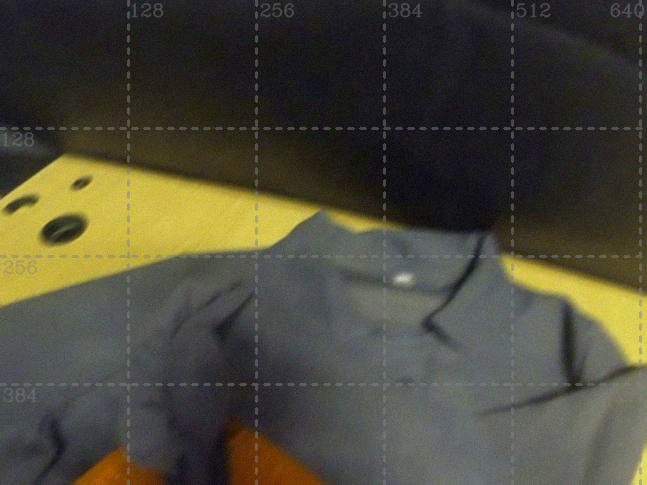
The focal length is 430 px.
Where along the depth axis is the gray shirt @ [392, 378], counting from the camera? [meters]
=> About 0.284 m.
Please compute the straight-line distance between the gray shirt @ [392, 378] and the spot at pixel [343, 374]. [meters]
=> The distance is about 0.037 m.
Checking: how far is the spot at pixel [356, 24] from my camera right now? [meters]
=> Close to 0.232 m.
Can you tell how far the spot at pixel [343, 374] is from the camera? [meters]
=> It's roughly 0.281 m from the lens.
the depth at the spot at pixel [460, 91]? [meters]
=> Looks like 0.259 m.
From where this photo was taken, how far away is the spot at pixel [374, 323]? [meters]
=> 0.324 m from the camera.
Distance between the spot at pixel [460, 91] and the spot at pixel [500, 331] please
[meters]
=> Somewhere around 0.208 m.
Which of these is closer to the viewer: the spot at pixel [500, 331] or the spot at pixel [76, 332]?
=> The closer one is the spot at pixel [76, 332].
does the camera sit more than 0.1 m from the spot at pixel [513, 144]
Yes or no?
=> Yes.
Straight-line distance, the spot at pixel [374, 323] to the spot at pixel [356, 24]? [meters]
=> Just about 0.241 m.
